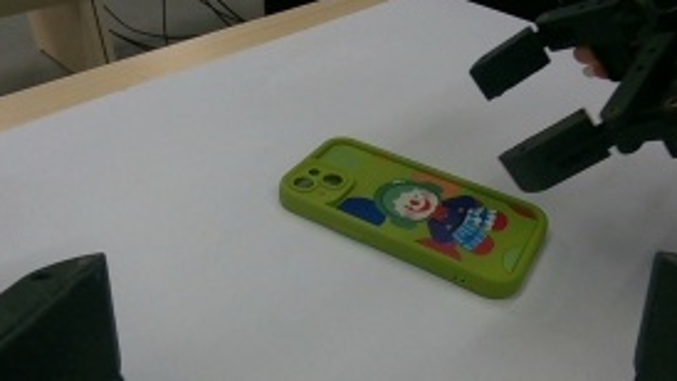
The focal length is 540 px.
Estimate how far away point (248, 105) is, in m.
0.42
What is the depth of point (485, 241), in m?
0.29
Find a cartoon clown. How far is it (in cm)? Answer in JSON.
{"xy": [463, 221], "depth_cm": 30.6}
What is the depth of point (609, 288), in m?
0.29
